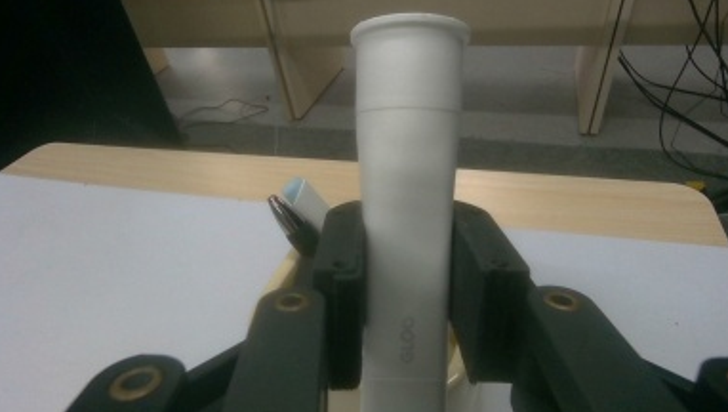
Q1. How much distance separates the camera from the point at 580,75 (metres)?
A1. 1.68 m

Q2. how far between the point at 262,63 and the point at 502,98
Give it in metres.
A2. 1.32 m

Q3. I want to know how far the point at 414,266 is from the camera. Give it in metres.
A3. 0.09 m

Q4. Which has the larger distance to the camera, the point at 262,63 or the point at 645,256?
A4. the point at 262,63

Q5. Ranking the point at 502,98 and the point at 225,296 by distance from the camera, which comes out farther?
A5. the point at 502,98

